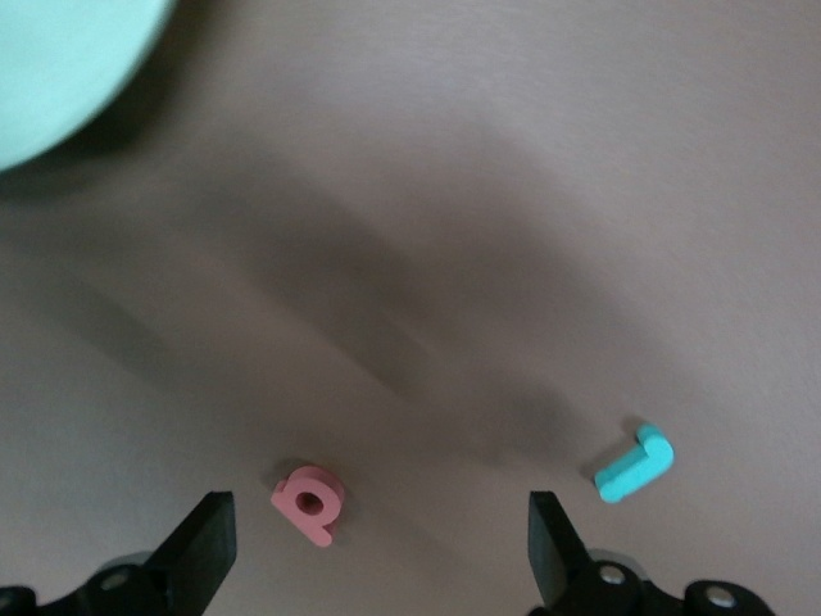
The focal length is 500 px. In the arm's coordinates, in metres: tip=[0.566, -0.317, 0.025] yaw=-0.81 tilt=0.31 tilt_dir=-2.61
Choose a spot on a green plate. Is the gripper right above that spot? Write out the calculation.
Green plate: at (69, 51)
Going straight down, the gripper lands at: (393, 445)
Gap right in the image ≈ -0.083 m
Gap up in the image ≈ 0.137 m
Image right, in the arm's axes = (cos(yaw), sin(yaw)) = (cos(-0.81), sin(-0.81)) = (0.689, -0.724)
Image up, in the arm's axes = (-sin(yaw), cos(yaw)) = (0.724, 0.689)
Move = gap right × image right + gap up × image up = -0.083 × (0.689, -0.724) + 0.137 × (0.724, 0.689) = (0.042, 0.154) m
Goal = tip + move = (0.566, -0.317) + (0.042, 0.154) = (0.608, -0.163) m
Distance to move = √(0.042² + 0.154²) = 0.160 m
Lined up (within 0.02 m)? 0.160 ≥ 0.02, so no
